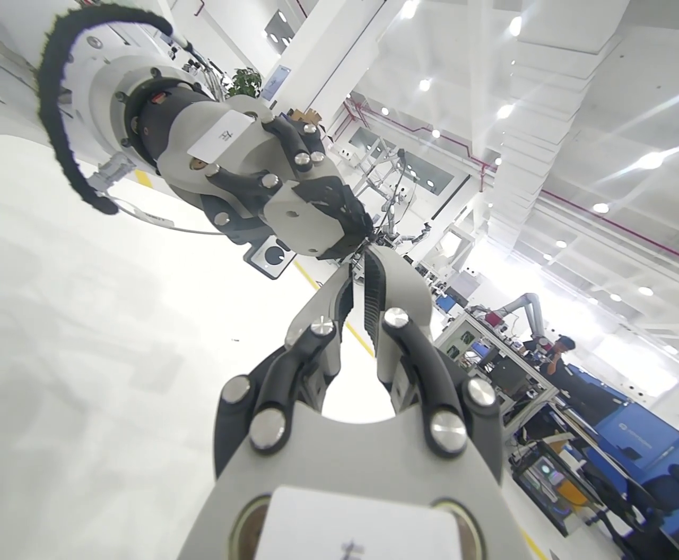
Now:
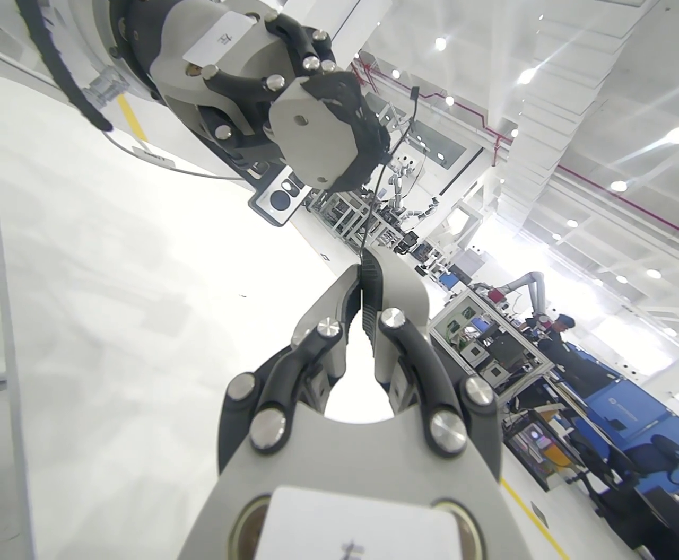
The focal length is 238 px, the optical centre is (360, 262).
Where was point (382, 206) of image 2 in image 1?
[376, 231]
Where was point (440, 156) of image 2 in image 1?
[430, 183]
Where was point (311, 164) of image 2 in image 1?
[302, 240]
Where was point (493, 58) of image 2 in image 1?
[473, 97]
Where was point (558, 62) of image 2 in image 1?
[532, 99]
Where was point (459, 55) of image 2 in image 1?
[441, 95]
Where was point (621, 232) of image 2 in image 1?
[609, 251]
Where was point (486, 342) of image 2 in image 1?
[487, 368]
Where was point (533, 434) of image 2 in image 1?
[544, 468]
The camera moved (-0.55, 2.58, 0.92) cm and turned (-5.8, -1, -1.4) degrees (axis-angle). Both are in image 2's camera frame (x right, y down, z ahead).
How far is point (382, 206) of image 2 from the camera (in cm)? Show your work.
In image 1: (376, 231)
Lens distortion: small
With the camera's turn undone = (376, 231) rotated by (5.8, 1, 1.4) degrees = (382, 206)
Parallax in x = 382 - 382 = 0 px, too small to triangulate
Estimated depth: about 447.4 cm
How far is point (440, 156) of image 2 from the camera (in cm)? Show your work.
In image 1: (430, 183)
Lens distortion: small
With the camera's turn undone = (430, 183) rotated by (5.8, 1, 1.4) degrees = (440, 157)
Parallax in y = 157 - 156 = 1 px, too small to triangulate
Estimated depth: about 698.3 cm
